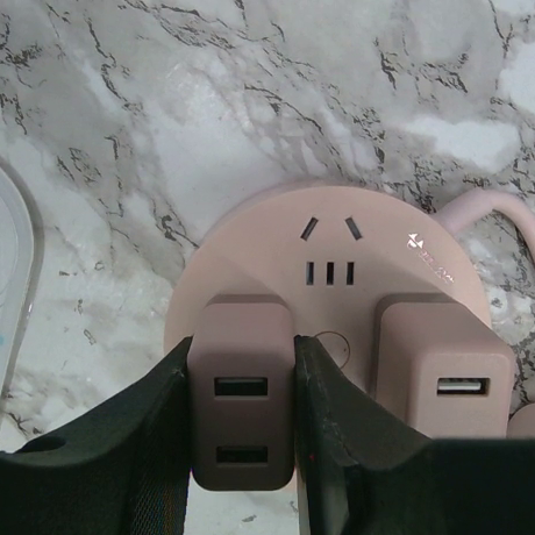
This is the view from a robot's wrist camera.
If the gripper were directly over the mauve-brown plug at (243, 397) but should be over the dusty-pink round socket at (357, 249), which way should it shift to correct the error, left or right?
right
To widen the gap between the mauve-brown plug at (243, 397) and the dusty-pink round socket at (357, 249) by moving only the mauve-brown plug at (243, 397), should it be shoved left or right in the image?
left
